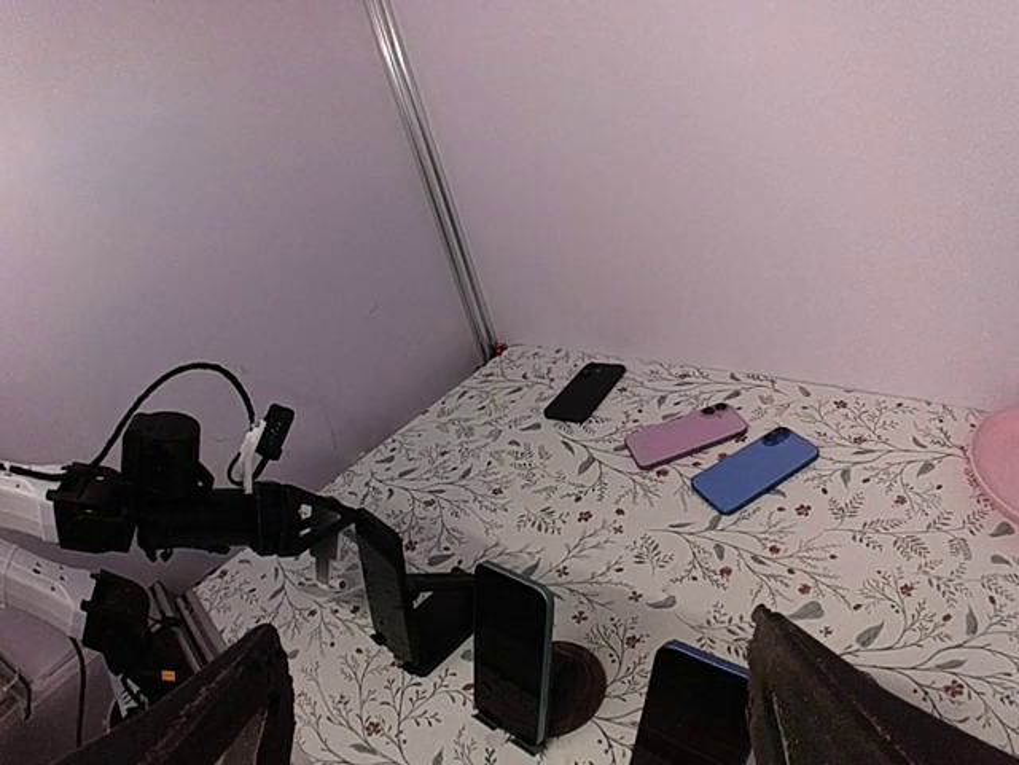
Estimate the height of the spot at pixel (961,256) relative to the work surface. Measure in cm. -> 19.2cm
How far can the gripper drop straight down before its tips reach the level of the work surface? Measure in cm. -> 32.5cm
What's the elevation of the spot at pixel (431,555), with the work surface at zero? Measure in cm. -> 0.0cm
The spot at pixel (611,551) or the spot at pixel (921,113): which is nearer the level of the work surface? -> The spot at pixel (611,551)
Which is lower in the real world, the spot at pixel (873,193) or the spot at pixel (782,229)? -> The spot at pixel (782,229)
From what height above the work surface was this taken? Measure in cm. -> 41.2cm
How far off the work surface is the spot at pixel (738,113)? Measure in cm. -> 35.6cm
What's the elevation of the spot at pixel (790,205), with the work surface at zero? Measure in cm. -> 24.2cm
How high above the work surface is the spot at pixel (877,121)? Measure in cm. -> 33.9cm
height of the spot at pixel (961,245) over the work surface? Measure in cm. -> 20.5cm
